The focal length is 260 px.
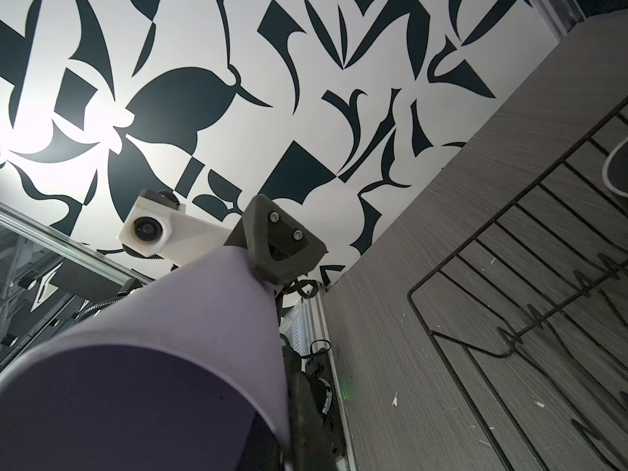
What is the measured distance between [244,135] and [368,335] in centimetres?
47.8

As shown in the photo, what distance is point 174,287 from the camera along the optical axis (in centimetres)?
8.7

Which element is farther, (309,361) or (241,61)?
(309,361)

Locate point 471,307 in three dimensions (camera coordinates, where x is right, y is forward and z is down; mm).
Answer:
(223, 407, 98)

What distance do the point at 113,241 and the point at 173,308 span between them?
0.755 meters

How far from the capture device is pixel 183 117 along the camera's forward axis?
54.8 cm

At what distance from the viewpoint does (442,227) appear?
52.7cm

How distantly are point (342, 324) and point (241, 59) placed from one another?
0.569 metres

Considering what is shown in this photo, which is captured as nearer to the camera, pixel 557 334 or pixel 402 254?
pixel 557 334

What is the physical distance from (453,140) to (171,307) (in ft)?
2.386

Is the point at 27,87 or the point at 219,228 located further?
the point at 27,87

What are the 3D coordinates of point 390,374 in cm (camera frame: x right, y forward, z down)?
(12.3, 45.0, 21.6)

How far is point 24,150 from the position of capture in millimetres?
523

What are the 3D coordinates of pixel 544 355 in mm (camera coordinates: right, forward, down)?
(250, 319, 124)

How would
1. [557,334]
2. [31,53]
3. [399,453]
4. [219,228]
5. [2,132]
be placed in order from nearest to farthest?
[219,228]
[557,334]
[399,453]
[31,53]
[2,132]

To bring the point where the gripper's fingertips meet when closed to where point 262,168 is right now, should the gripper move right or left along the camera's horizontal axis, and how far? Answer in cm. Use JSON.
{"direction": "left", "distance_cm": 11.6}

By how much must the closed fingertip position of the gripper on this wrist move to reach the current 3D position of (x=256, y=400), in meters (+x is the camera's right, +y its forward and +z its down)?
(-0.002, -0.032, -0.014)

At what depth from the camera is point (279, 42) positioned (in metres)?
0.522

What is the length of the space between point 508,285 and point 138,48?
0.732m

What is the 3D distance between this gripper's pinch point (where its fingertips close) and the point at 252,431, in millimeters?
28

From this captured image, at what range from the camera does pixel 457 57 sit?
0.584m

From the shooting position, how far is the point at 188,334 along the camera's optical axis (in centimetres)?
6.5

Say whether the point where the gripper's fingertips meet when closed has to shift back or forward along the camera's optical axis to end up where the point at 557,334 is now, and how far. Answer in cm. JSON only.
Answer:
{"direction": "forward", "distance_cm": 22.7}

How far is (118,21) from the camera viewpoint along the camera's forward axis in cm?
46.2

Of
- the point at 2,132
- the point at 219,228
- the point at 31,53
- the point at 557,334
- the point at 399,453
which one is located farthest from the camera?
the point at 2,132

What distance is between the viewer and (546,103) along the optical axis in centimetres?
49.0

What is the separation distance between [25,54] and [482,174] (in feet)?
2.938
